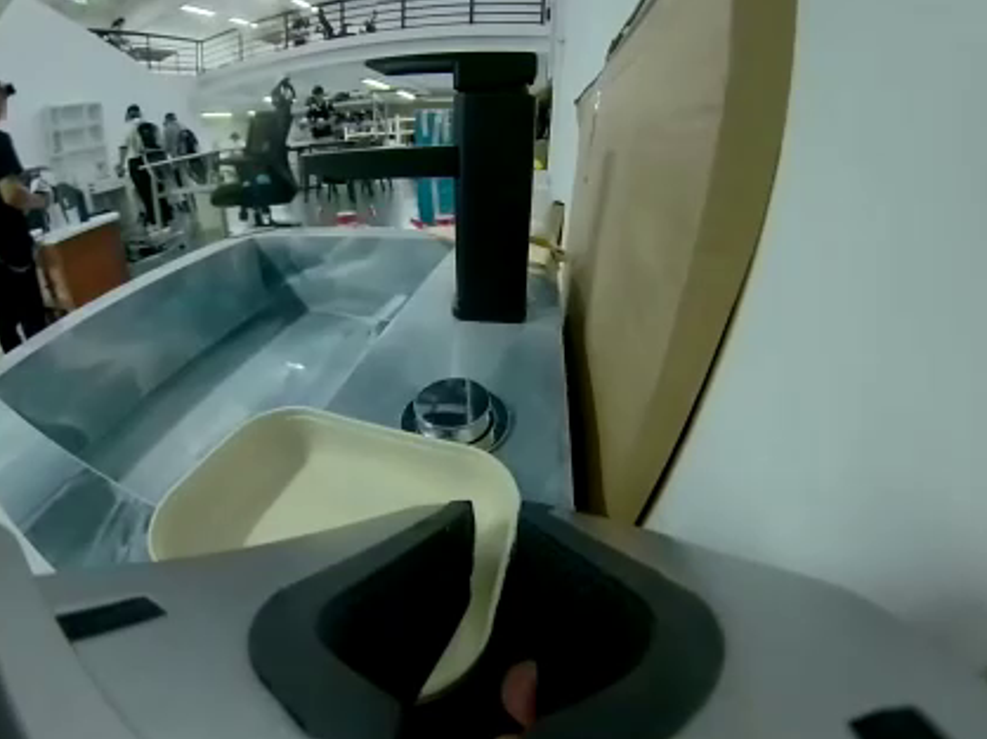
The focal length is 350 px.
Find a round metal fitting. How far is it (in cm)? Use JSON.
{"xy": [454, 407], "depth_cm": 16.2}
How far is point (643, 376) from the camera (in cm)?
12.4
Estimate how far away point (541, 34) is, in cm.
489.6
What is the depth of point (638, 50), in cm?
15.5
